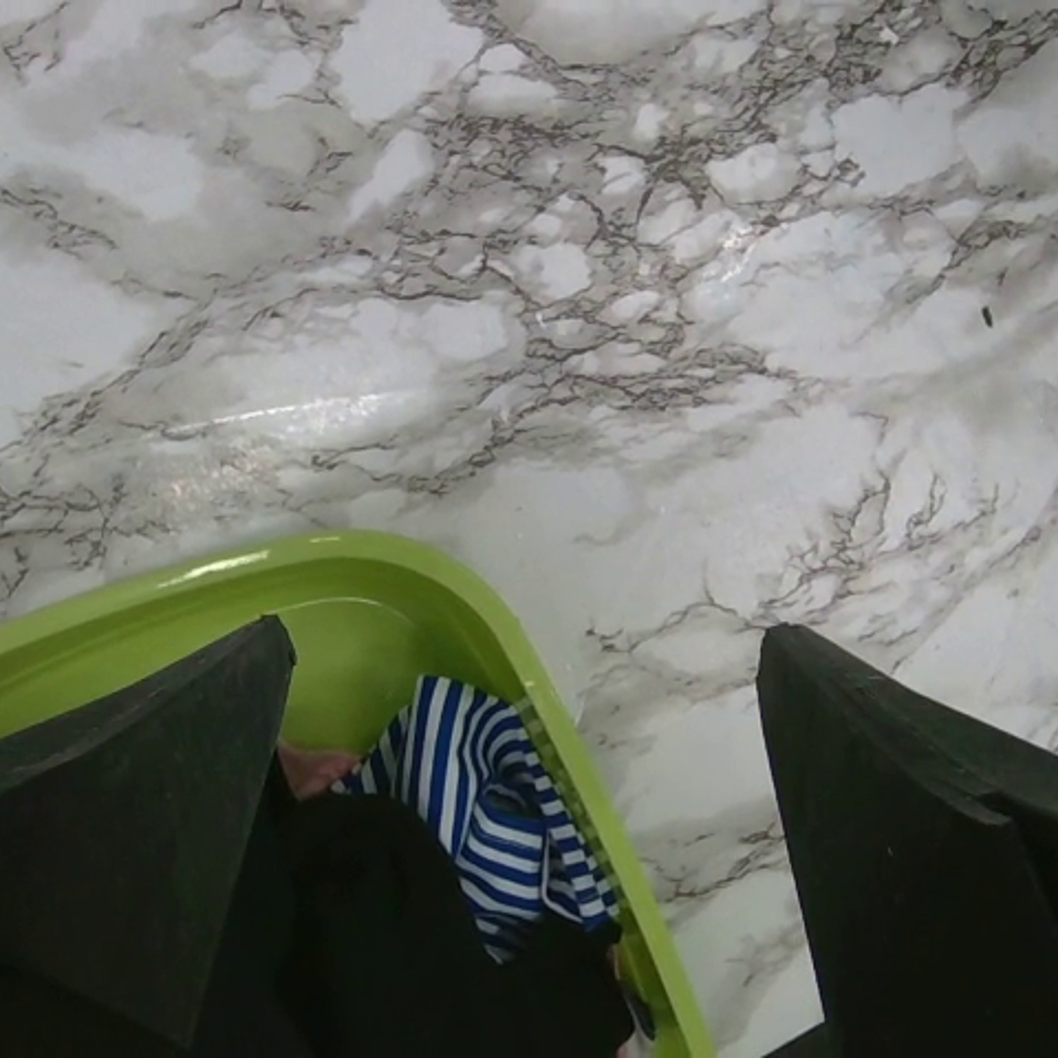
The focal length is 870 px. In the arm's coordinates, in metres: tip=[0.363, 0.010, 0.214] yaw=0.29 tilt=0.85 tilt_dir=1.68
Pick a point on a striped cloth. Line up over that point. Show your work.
Striped cloth: at (457, 759)
Where the gripper would land: (467, 583)
Error right in the image ~ -0.001 m
Error up in the image ~ -0.066 m
Image right, in the arm's axes = (cos(yaw), sin(yaw)) = (cos(0.29), sin(0.29)) = (0.958, 0.286)
Image up, in the arm's axes = (-sin(yaw), cos(yaw)) = (-0.286, 0.958)
Move = error right * image right + error up * image up = -0.001 * (0.958, 0.286) + (-0.066) * (-0.286, 0.958) = (0.018, -0.064) m
Target = tip + move = (0.363, 0.010) + (0.018, -0.064) = (0.381, -0.054) m
Distance to move = sqrt(0.018**2 + (-0.064)**2) = 0.066 m
Lined up to begin with (within 0.02 m)? 0.066 >= 0.02, so no
